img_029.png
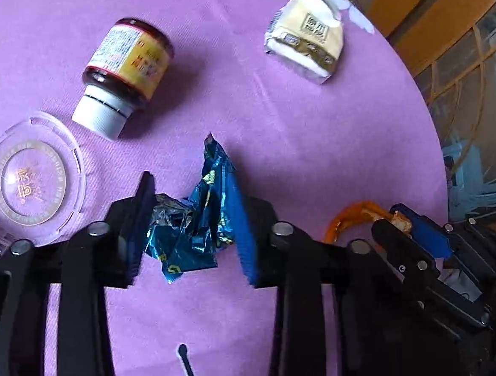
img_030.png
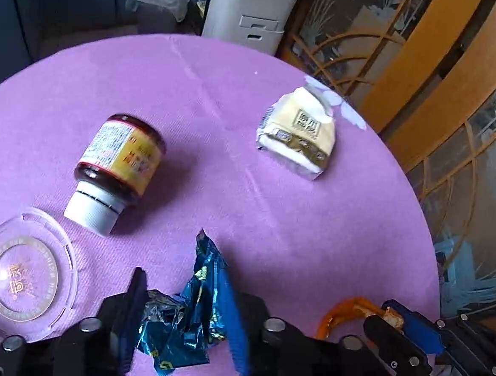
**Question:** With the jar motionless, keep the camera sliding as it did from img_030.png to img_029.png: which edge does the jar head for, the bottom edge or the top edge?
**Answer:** the top edge

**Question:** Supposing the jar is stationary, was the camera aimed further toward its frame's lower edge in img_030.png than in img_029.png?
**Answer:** no

